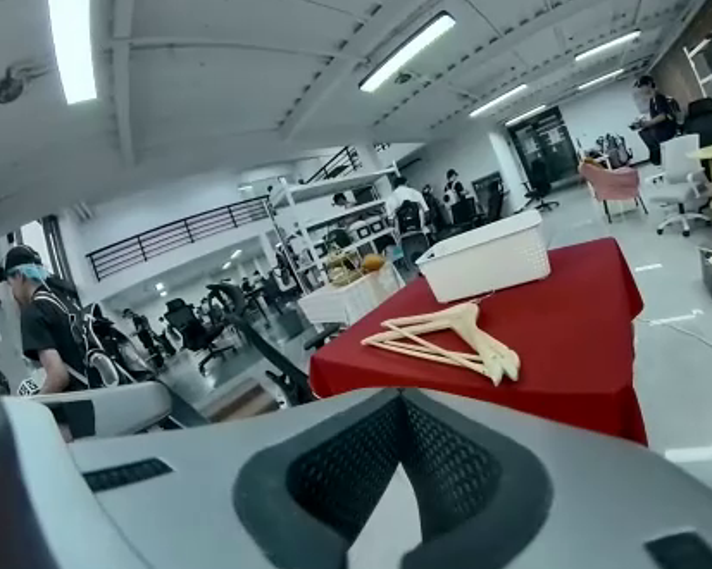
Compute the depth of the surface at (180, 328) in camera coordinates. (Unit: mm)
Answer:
The surface at (180, 328) is at a depth of 3674 mm.
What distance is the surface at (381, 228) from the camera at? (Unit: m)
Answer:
Measured from the camera, the surface at (381, 228) is 3.755 m away.
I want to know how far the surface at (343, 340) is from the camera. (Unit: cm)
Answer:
The camera is separated from the surface at (343, 340) by 85.5 cm.
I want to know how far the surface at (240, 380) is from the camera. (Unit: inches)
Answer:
The surface at (240, 380) appears at a camera distance of 111.6 in.
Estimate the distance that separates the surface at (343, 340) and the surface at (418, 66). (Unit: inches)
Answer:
The estimated distance from the surface at (418, 66) to the surface at (343, 340) is 145.3 in.
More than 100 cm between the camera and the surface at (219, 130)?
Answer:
yes
